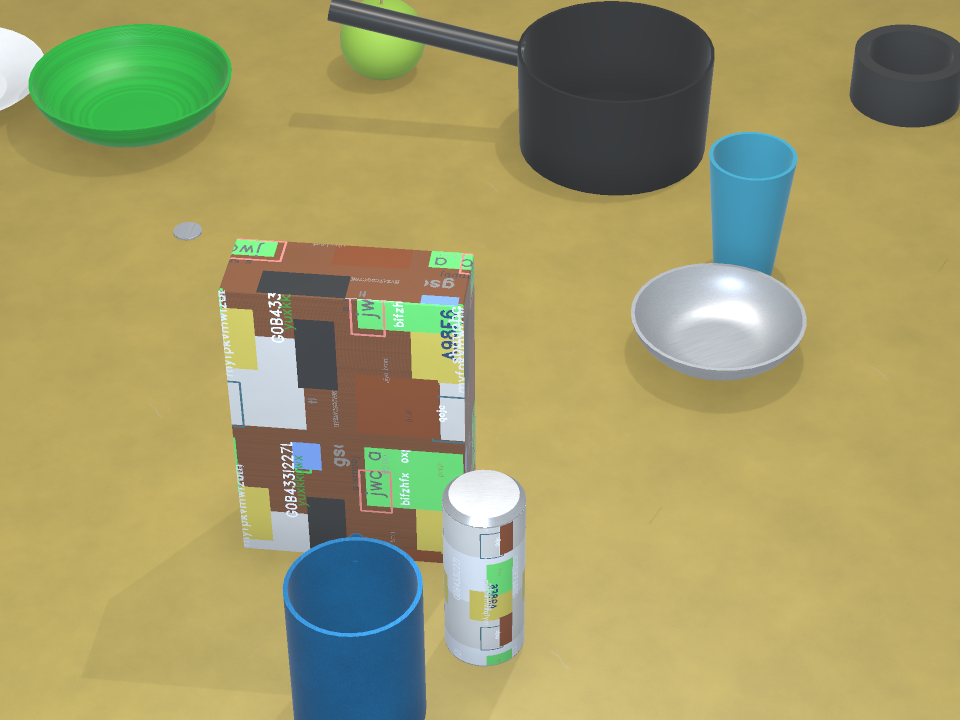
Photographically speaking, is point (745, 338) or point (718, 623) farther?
point (745, 338)

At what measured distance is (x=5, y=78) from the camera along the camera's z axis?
197.1 cm

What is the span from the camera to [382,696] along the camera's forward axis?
131.0 cm

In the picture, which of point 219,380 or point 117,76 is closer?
point 219,380

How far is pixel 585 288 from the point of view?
172.4 centimetres

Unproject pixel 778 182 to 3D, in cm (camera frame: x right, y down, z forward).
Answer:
(23.3, -13.8, 165.6)

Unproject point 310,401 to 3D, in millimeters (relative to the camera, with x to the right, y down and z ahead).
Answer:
(-112, 27, 1398)

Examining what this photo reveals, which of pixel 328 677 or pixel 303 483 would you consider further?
pixel 303 483

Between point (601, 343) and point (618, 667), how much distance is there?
343 millimetres

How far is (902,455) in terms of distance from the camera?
61.60 inches

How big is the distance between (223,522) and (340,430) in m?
0.152

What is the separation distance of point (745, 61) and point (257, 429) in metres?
0.775

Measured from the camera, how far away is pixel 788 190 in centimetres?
167.6

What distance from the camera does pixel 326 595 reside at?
135.8 centimetres

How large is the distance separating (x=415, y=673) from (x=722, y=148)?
0.572 m

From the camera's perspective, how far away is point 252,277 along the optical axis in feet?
4.457

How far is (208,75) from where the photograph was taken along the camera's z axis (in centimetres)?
193.8
